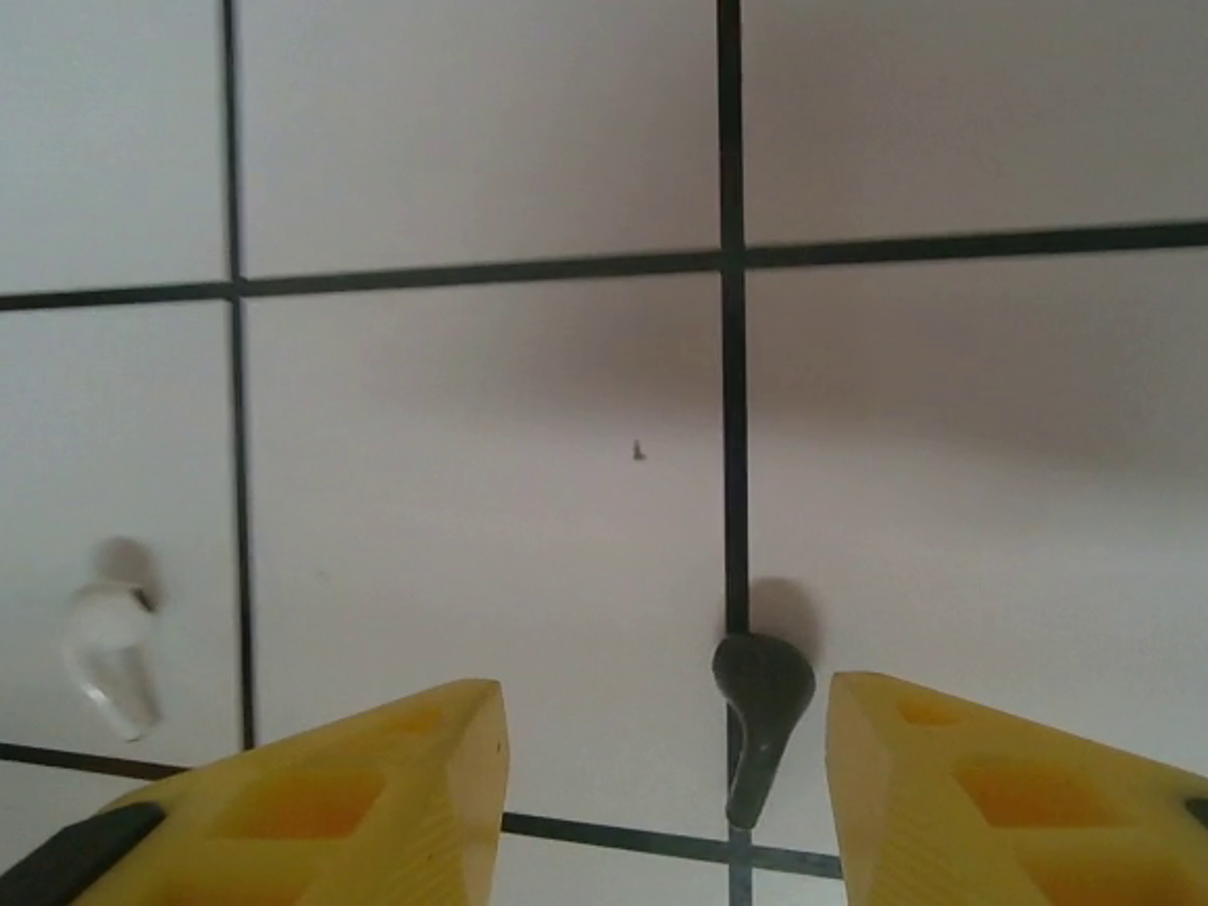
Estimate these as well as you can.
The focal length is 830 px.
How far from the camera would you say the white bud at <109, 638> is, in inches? 6.8 in, roughly.
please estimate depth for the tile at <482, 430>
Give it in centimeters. Depth: 14.9 cm.
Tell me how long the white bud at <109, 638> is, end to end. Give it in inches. Estimated 1.2 in.
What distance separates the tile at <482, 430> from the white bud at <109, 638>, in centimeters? Approximately 9.8 cm.
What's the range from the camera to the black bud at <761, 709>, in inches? Approximately 5.1 in.
